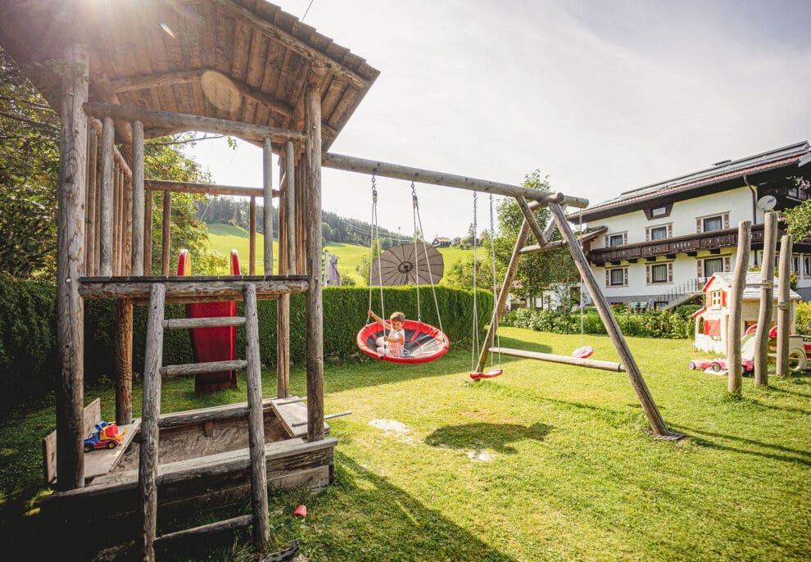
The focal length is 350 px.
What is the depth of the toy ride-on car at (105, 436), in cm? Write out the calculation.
Endpoints: (85, 437), (126, 432)
Physical size ≈ 33.1 cm
Size in the image = √((126 − 85)² + (437 − 432)²) = 41 px
Distance from the camera = focal length × physical size / size in the image = 350 × 33.1 / 41 = 282.6 cm
